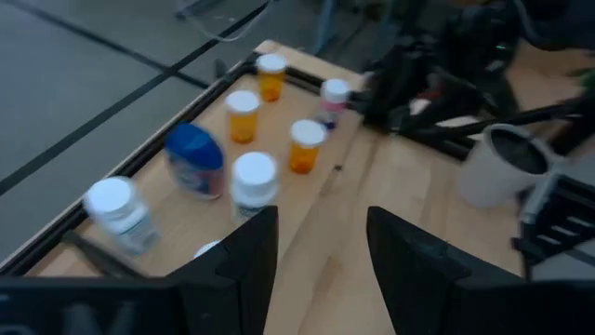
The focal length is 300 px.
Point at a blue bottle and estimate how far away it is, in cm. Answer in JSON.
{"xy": [195, 154], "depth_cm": 31.6}
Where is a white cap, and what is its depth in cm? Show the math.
Pixel: (309, 131)
Edges: (291, 134), (325, 134)
Apparent size = 325 - 291 = 34 px
Physical size ≈ 4.5 cm
Distance from the camera = focal length · physical size / apparent size = 300 · 4.5 / 34 = 39.7 cm
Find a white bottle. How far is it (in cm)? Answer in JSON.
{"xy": [116, 207], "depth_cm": 26.8}
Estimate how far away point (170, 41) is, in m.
2.311
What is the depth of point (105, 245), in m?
0.328
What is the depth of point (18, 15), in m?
2.211
